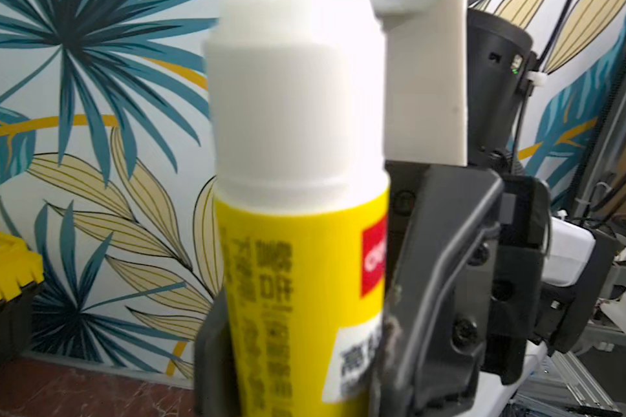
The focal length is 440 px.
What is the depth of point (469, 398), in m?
0.129
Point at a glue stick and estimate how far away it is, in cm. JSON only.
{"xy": [296, 47], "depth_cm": 4.7}
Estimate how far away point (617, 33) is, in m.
0.584
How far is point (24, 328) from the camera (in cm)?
68.3
